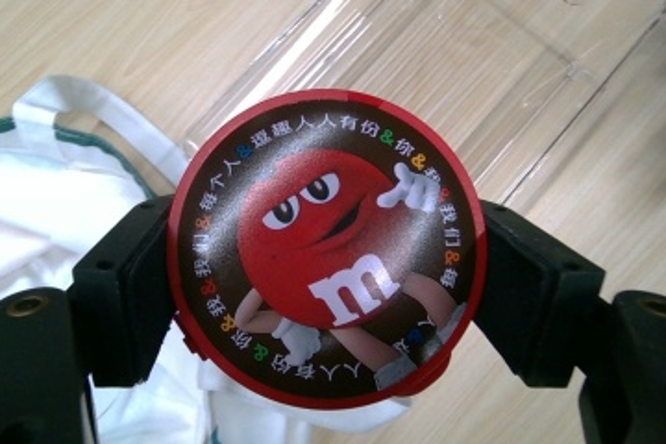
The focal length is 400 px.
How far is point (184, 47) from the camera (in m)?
0.32
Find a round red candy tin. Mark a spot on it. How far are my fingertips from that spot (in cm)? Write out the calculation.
Where the fingertips would meet: pixel (326, 248), depth: about 11.4 cm
Round red candy tin: pixel (326, 241), depth: about 8.4 cm
Ahead = object depth - fingertip depth = 8.4 - 11.4 = -3.0 cm
Right of the fingertips: about -0.2 cm
Down from the fingertips: about -0.3 cm
Total distance = sqrt(ahead^2 + right^2 + down^2) = sqrt((-3.0)^2 + (-0.2)^2 + (-0.3)^2) = 3.0 cm
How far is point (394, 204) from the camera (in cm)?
8.4
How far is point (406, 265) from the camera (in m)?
0.08
